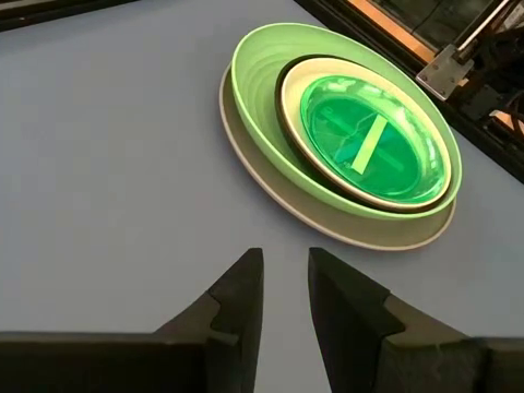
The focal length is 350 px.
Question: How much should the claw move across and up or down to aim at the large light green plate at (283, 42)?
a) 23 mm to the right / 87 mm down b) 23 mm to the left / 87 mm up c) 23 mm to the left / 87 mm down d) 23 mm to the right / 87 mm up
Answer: d

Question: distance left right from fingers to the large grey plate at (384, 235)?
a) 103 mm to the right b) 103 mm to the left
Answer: a

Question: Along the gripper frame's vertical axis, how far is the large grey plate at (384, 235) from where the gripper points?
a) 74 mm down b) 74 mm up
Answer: a

